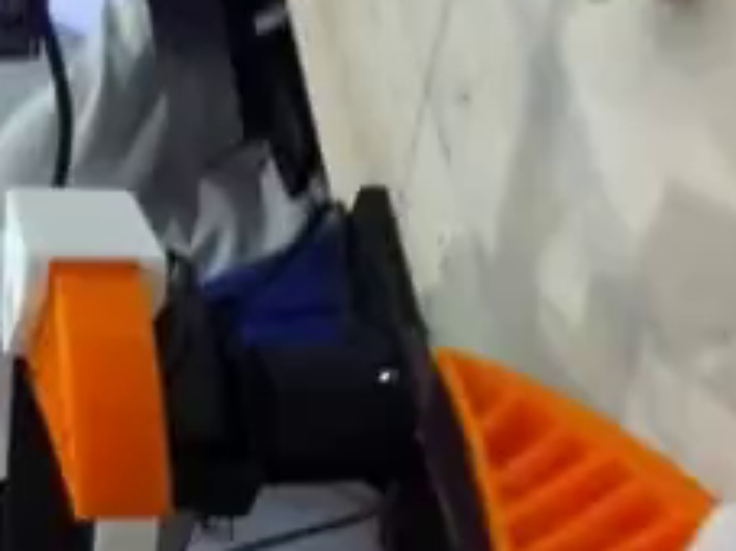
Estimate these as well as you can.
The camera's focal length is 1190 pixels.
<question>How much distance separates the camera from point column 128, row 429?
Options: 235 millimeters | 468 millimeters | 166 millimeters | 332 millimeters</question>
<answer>235 millimeters</answer>
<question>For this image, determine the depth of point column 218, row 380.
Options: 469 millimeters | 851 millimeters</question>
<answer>469 millimeters</answer>
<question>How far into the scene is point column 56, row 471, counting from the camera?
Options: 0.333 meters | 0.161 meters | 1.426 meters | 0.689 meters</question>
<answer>0.333 meters</answer>
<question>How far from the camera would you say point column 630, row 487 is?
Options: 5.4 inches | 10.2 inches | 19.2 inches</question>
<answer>5.4 inches</answer>
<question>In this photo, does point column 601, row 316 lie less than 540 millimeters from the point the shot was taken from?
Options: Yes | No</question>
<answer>Yes</answer>
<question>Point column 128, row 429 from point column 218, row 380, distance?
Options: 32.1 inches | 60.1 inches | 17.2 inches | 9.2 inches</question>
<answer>9.2 inches</answer>
